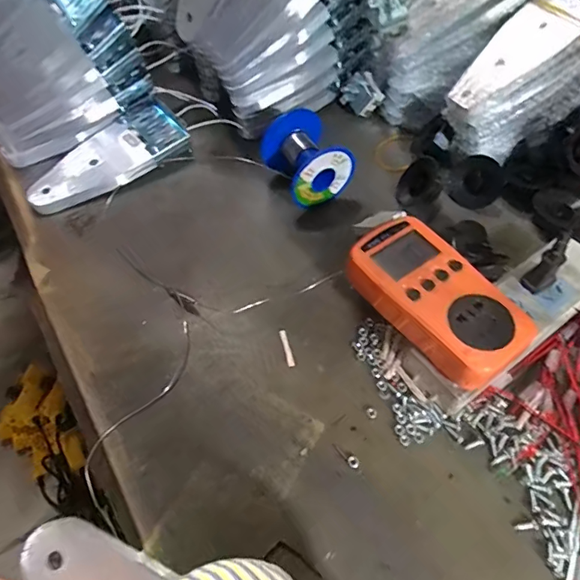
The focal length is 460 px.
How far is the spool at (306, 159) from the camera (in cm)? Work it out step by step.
Opposite edges: (272, 121), (339, 195)
True size ~ 9.4 cm
Size in the image = sqrt((339 - 272)**2 + (195 - 121)**2) = 100 px
Distance from the camera = focal length * true size / size in the image = 460 * 9.4 / 100 = 43.2 cm
